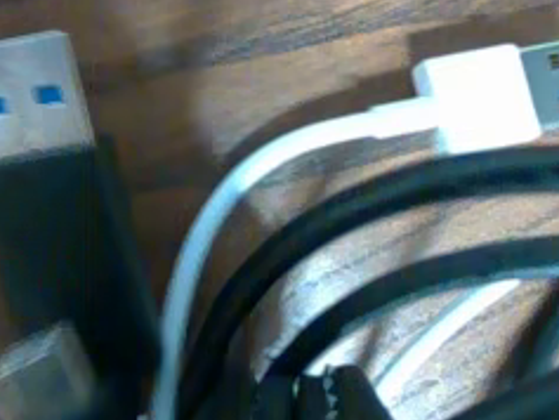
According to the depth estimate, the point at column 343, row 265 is 10.4 centimeters from the camera.
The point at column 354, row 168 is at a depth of 10.4 centimeters.
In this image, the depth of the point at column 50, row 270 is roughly 8.7 centimeters.
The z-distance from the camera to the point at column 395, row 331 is 11.0 centimeters.
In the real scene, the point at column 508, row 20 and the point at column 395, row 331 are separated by 4.7 centimeters, point to point.
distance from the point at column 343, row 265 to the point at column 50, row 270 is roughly 3.8 centimeters
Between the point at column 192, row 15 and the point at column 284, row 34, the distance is 1.2 centimeters.
